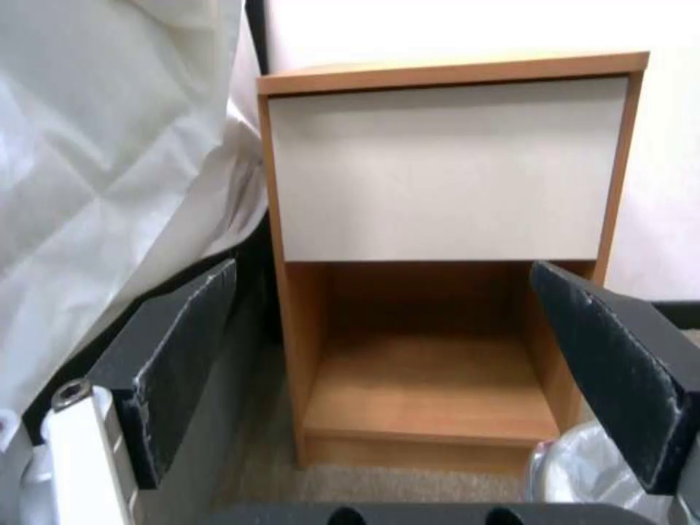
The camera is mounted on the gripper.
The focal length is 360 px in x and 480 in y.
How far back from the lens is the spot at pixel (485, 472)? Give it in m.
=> The camera is 0.521 m from the spot at pixel (485, 472).
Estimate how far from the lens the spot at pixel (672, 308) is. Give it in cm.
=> Depth: 74.2 cm.
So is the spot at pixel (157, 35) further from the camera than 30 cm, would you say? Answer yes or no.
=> No
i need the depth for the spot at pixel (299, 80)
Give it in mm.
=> It's roughly 356 mm from the lens.
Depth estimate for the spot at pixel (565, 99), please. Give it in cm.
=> Somewhere near 33.5 cm.
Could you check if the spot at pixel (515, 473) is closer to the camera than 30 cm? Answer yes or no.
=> No
